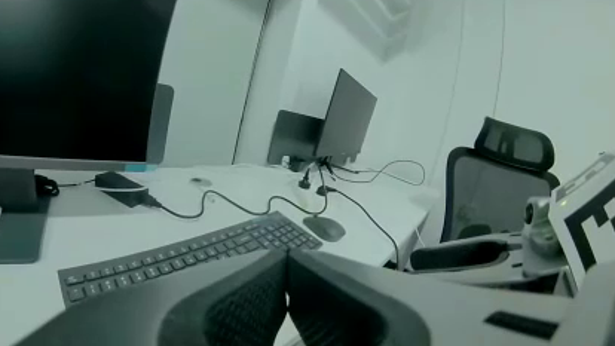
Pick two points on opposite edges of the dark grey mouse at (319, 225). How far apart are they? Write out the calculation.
Actual size ≈ 9.9 cm
Edge pixels: (305, 218), (342, 237)
Size in the image = sqrt((342 - 305)^2 + (237 - 218)^2) = 42 px
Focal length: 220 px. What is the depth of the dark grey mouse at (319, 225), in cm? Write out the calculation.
Depth = focal length * actual size / size in the image = 220 * 9.9 / 42 = 51.9 cm
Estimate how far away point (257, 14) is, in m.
0.990
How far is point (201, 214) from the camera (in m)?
0.427
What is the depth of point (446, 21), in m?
1.298
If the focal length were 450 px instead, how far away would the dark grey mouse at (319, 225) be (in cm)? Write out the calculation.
Depth = focal length * actual size / size in the image = 450 * 9.9 / 42 = 106.1 cm
